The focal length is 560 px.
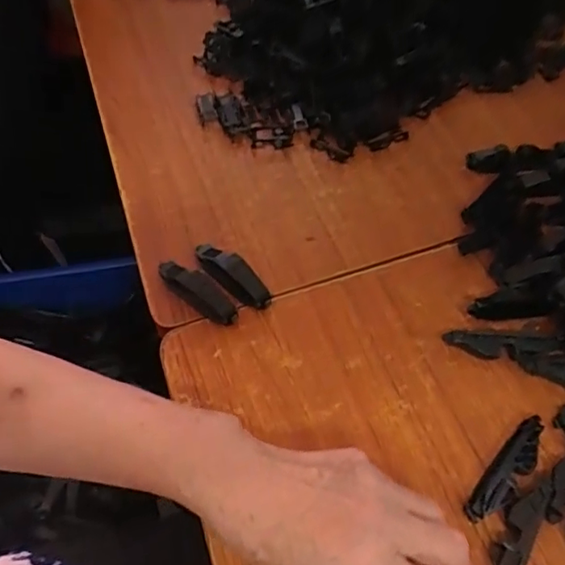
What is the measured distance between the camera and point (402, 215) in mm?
477

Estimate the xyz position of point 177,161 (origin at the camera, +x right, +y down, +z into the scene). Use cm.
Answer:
(-10.0, -11.6, 53.5)

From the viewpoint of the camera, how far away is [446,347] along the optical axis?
0.409 metres

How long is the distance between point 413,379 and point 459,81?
32.9 centimetres

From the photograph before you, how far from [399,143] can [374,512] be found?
35.3 cm

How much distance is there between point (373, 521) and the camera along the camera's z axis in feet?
0.915

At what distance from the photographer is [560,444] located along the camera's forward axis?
369 mm

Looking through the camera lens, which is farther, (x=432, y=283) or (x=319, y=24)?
(x=319, y=24)

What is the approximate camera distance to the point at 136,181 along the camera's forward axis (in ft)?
1.686

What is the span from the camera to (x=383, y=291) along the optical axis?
0.438 m

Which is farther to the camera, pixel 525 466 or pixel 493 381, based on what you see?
pixel 493 381

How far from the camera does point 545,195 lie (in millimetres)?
472

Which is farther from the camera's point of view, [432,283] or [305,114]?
[305,114]

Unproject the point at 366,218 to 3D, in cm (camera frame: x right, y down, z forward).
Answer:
(7.2, -5.5, 48.0)

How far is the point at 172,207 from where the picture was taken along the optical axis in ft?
1.633

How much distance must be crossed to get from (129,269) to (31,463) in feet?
1.724

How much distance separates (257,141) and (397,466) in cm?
31.8

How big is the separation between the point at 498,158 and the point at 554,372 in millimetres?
202

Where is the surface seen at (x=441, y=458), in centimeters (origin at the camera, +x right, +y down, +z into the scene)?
(10.4, 11.6, 36.7)

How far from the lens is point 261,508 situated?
280 millimetres

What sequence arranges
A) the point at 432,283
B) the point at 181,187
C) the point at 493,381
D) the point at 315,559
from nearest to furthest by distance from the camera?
1. the point at 315,559
2. the point at 493,381
3. the point at 432,283
4. the point at 181,187

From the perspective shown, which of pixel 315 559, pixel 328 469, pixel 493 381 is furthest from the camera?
pixel 493 381

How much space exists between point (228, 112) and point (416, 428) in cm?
34.9
